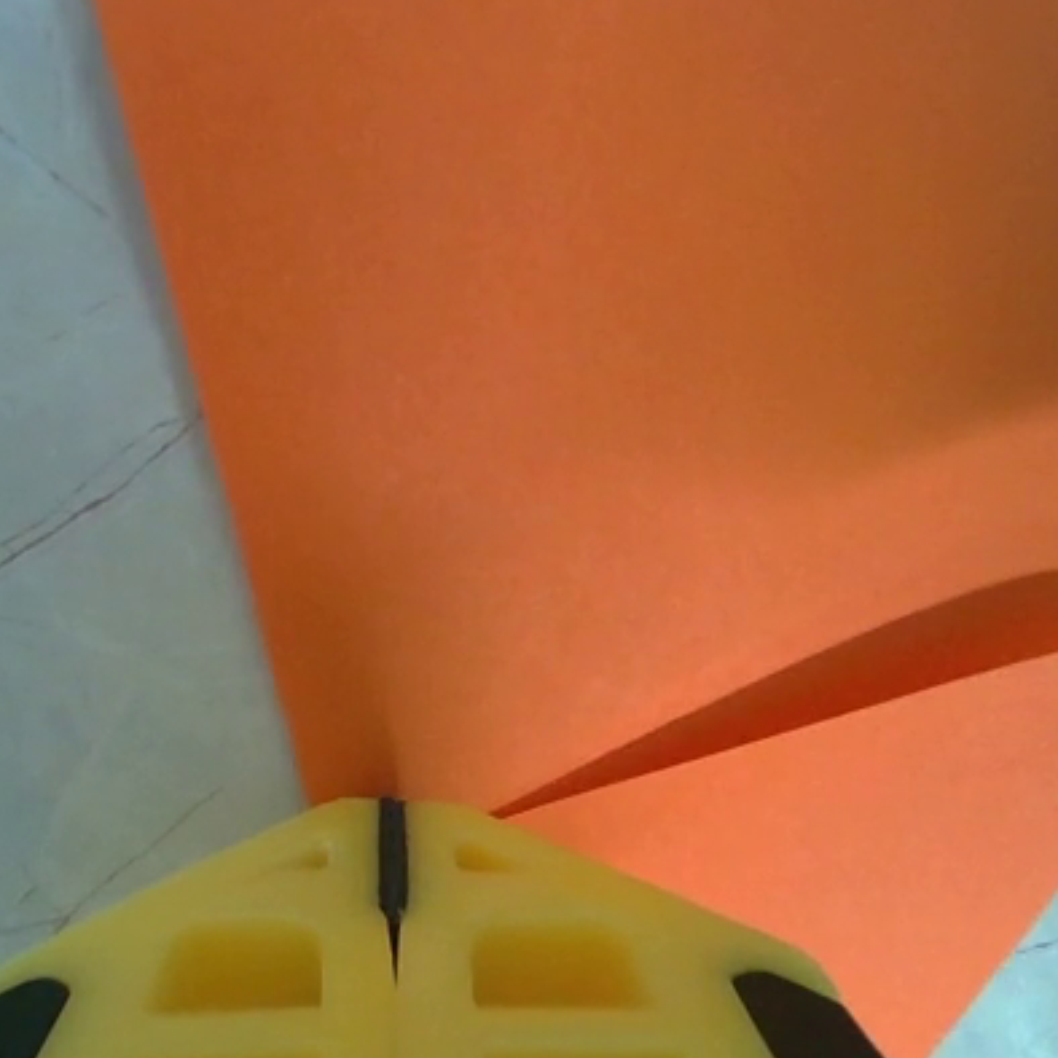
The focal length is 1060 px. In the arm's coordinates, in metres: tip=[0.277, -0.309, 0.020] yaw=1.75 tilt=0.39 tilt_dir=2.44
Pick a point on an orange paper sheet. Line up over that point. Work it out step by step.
Orange paper sheet: pixel (675, 216)
Spot straight below the gripper: (386, 844)
Gap right in the picture ≈ 0.025 m
Gap up in the picture ≈ 0.055 m
Picture right, in the arm's axes = (cos(yaw), sin(yaw)) = (cos(1.75), sin(1.75)) = (-0.178, 0.984)
Picture up, in the arm's axes = (-sin(yaw), cos(yaw)) = (-0.984, -0.178)
Move = gap right · picture right + gap up · picture up = 0.025 · (-0.178, 0.984) + 0.055 · (-0.984, -0.178) = (-0.059, 0.015) m
Goal = tip + move = (0.277, -0.309) + (-0.059, 0.015) = (0.218, -0.294) m
Length of the move = √((-0.059)² + 0.015²) = 0.061 m
Already lined up (within 0.02 m)? 0.061 ≥ 0.02, so no
